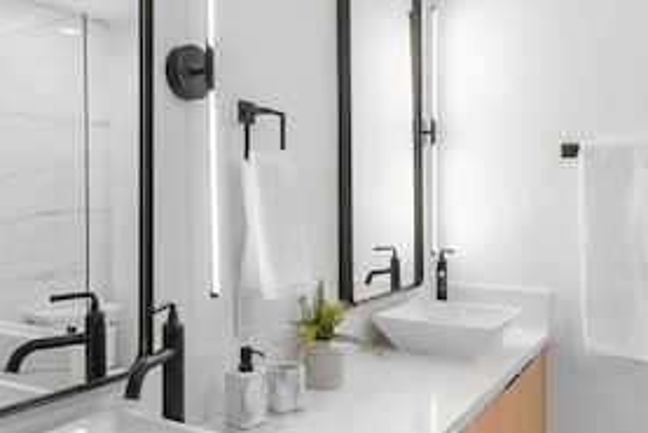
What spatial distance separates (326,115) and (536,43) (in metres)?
1.04

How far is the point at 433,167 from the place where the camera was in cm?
272

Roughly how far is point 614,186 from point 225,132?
4.88ft

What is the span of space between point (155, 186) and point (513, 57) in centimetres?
176

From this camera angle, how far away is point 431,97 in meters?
2.71

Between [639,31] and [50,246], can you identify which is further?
[639,31]

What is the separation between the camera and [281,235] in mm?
1688

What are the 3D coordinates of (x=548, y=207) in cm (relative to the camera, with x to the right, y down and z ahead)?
(90, -4, 251)

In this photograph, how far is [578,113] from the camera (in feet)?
8.02

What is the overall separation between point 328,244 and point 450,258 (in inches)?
33.7

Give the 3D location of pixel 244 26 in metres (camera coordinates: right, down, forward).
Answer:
(-0.21, -0.51, 1.67)

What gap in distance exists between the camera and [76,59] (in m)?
1.22

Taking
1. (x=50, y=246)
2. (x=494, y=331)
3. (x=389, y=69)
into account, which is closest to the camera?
(x=50, y=246)

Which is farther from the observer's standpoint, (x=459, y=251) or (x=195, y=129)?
(x=459, y=251)

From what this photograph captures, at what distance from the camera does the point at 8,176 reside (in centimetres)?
111

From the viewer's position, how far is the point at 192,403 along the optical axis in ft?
4.80

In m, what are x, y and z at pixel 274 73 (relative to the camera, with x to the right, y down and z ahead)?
(-0.14, -0.41, 1.80)

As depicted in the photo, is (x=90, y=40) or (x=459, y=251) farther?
(x=459, y=251)

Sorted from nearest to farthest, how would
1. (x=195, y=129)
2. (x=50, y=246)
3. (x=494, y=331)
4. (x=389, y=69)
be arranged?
(x=50, y=246) < (x=195, y=129) < (x=494, y=331) < (x=389, y=69)

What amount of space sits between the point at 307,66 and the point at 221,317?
841 mm

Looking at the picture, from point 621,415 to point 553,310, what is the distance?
45 cm

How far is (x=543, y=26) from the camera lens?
2519 millimetres

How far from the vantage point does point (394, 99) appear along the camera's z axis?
2439 mm
